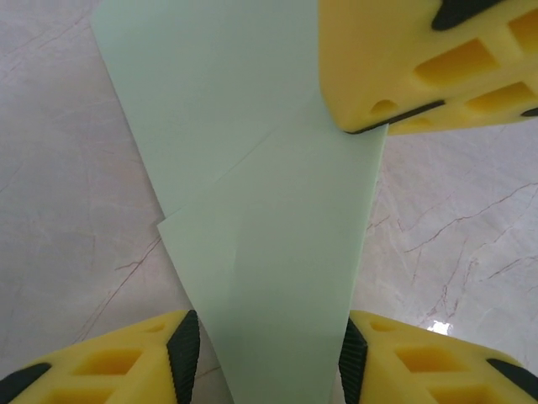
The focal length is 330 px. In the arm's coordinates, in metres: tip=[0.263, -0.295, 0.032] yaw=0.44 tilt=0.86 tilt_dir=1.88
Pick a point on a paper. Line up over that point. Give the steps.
Paper: at (269, 253)
Spot straight below the gripper: (265, 328)
Offset right in the picture ~ 0.000 m
Offset up in the picture ~ 0.022 m
Picture right, in the arm's axes = (cos(yaw), sin(yaw)) = (cos(0.44), sin(0.44)) = (0.905, 0.426)
Picture up, in the arm's axes = (-sin(yaw), cos(yaw)) = (-0.426, 0.905)
Move = offset right * picture right + offset up * picture up = 0.000 * (0.905, 0.426) + 0.022 * (-0.426, 0.905) = (-0.009, 0.020) m
Goal = tip + move = (0.263, -0.295) + (-0.009, 0.020) = (0.254, -0.275) m
Distance to move = sqrt((-0.009)**2 + 0.020**2) = 0.022 m
Lined up before moving (within 0.02 m)? 0.022 >= 0.02, so no
